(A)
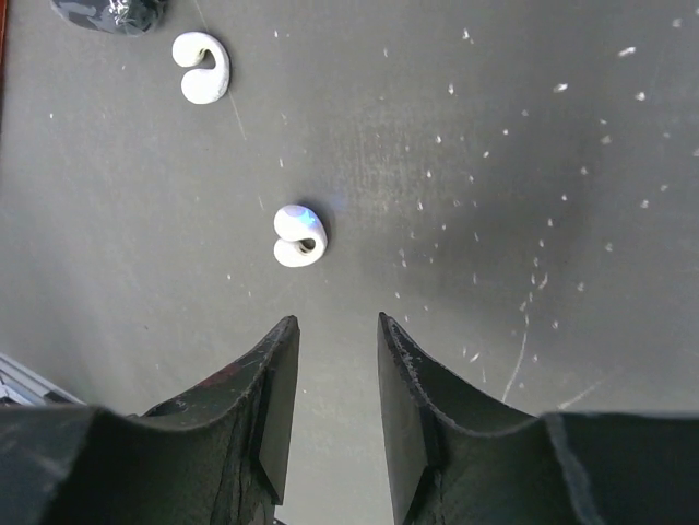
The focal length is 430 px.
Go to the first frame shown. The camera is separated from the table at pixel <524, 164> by 12.7 centimeters.
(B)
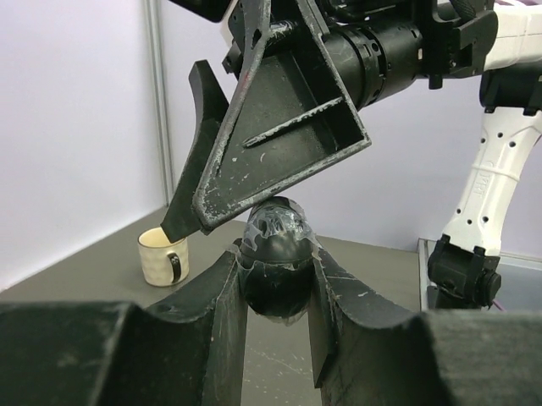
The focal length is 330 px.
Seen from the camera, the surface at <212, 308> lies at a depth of 7.5 centimeters.
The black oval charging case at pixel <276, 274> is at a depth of 11.1 centimeters.
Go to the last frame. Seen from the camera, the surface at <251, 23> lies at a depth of 14.2 centimeters.
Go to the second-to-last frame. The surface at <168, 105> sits 20.7 centimeters from the camera.
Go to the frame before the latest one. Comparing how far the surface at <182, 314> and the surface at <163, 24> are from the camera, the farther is the surface at <182, 314>.
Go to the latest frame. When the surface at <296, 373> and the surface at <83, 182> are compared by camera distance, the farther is the surface at <83, 182>.
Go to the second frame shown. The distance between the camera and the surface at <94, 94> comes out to 74.8 centimeters.
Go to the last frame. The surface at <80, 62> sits 70.4 centimeters from the camera.
